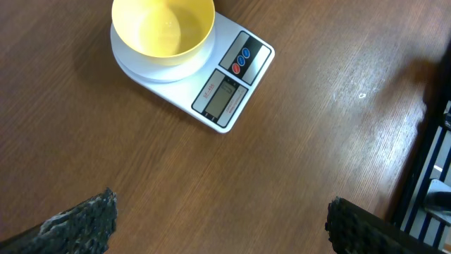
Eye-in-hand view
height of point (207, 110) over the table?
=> 21 mm
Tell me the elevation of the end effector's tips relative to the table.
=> 223 mm
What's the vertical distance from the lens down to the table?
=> 323 mm
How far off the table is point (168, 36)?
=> 43 mm
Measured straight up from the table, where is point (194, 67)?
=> 35 mm
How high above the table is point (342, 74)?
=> 0 mm
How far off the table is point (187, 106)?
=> 23 mm
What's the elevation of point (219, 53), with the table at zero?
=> 25 mm
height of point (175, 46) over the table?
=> 43 mm
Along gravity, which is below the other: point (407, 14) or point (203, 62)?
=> point (407, 14)
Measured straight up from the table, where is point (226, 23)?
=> 24 mm
